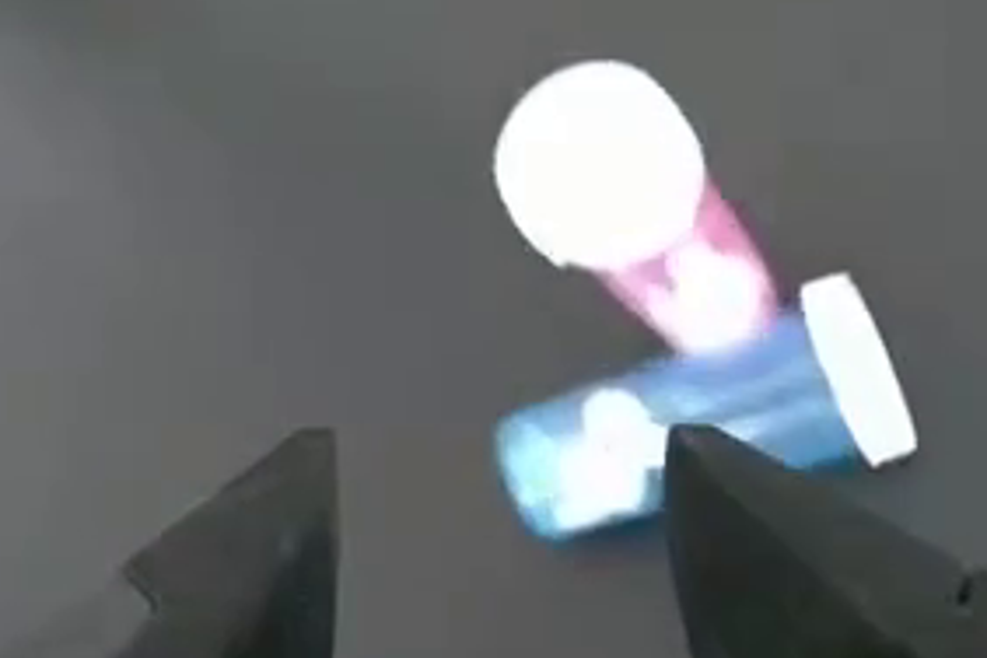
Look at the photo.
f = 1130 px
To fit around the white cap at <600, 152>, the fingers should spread 2.7 cm.
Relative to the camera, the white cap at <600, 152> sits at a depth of 15.7 cm.
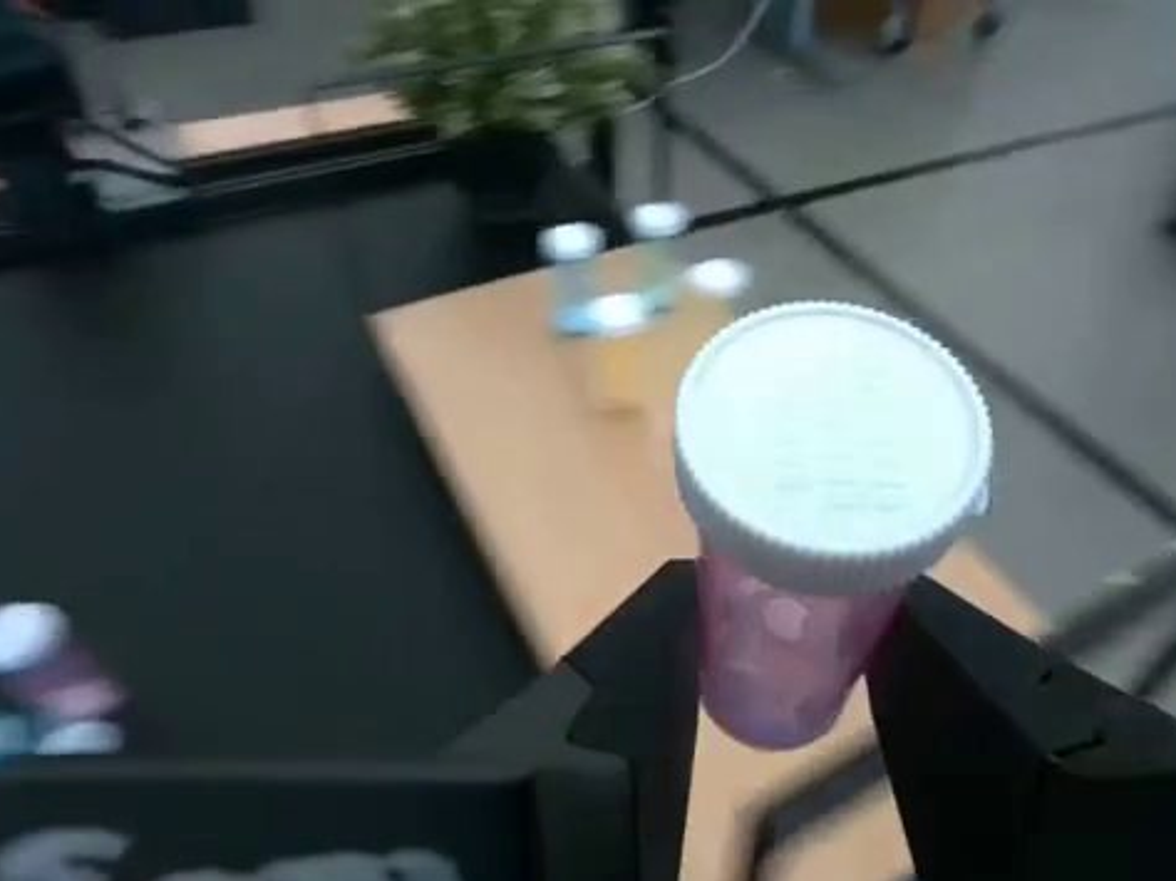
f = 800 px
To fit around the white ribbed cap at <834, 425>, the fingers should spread 2.6 cm.
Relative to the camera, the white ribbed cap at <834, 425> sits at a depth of 6.7 cm.
